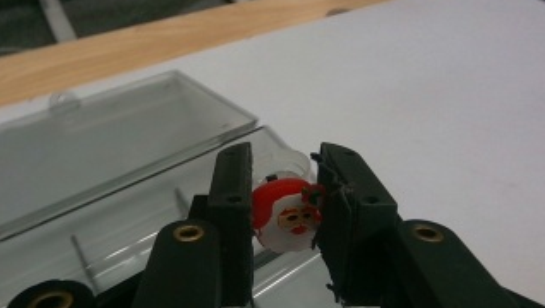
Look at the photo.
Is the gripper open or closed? Closed on a small object
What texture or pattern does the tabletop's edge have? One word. Woodgrain
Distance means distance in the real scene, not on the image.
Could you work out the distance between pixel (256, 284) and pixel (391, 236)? 5.8 inches
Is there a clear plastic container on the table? Yes, there is a clear plastic container on the table.
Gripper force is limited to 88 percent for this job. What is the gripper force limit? The gripper force limit is 88 percent.
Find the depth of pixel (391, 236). 2.9 inches
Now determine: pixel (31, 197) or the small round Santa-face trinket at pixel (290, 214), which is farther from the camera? Pixel (31, 197)
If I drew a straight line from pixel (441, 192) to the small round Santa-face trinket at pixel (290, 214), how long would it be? 8.7 inches
